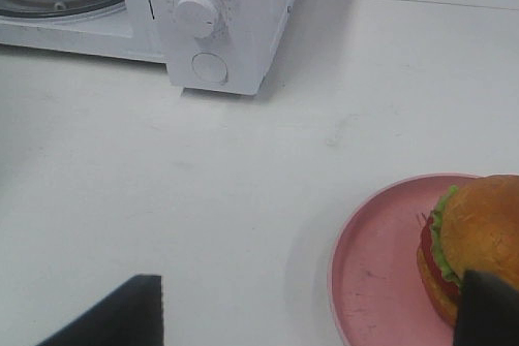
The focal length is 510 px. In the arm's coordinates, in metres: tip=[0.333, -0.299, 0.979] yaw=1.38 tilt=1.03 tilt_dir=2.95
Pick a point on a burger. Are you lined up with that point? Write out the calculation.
Burger: at (512, 248)
Where the gripper would land if lowered straight down: below the picture
Gap right in the picture ≈ 0.129 m
Gap up in the picture ≈ 0.108 m
Picture right, in the arm's axes = (cos(yaw), sin(yaw)) = (cos(1.38), sin(1.38)) = (0.190, 0.982)
Picture up, in the arm's axes = (-sin(yaw), cos(yaw)) = (-0.982, 0.190)
Move = gap right * picture right + gap up * picture up = 0.129 * (0.190, 0.982) + 0.108 * (-0.982, 0.190) = (-0.082, 0.147) m
Goal = tip + move = (0.333, -0.299) + (-0.082, 0.147) = (0.251, -0.152) m
Length of the move = sqrt((-0.082)^2 + 0.147^2) = 0.168 m
Lined up (within 0.02 m)? 0.168 >= 0.02, so no
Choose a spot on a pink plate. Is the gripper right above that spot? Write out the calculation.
Pink plate: at (384, 289)
Where the gripper would land if lowered straight down: below the picture
Gap right in the picture ≈ 0.067 m
Gap up in the picture ≈ 0.125 m
Picture right, in the arm's axes = (cos(yaw), sin(yaw)) = (cos(1.38), sin(1.38)) = (0.190, 0.982)
Picture up, in the arm's axes = (-sin(yaw), cos(yaw)) = (-0.982, 0.190)
Move = gap right * picture right + gap up * picture up = 0.067 * (0.190, 0.982) + 0.125 * (-0.982, 0.190) = (-0.110, 0.090) m
Goal = tip + move = (0.333, -0.299) + (-0.110, 0.090) = (0.223, -0.209) m
Length of the move = sqrt((-0.110)^2 + 0.090^2) = 0.142 m
Lined up (within 0.02 m)? 0.142 >= 0.02, so no
